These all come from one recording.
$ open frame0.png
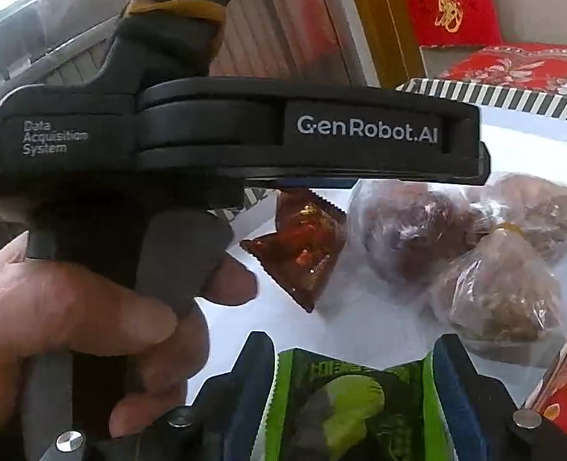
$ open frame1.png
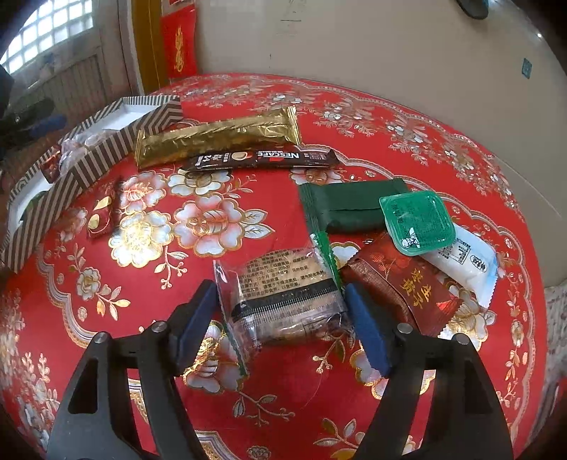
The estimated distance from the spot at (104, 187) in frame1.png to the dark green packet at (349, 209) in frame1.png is 23.4 cm.
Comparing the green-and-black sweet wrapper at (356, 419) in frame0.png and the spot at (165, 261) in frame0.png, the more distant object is the green-and-black sweet wrapper at (356, 419) in frame0.png.
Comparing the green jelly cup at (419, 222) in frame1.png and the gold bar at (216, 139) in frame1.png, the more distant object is the gold bar.
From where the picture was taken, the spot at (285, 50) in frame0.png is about 55.8 cm away.
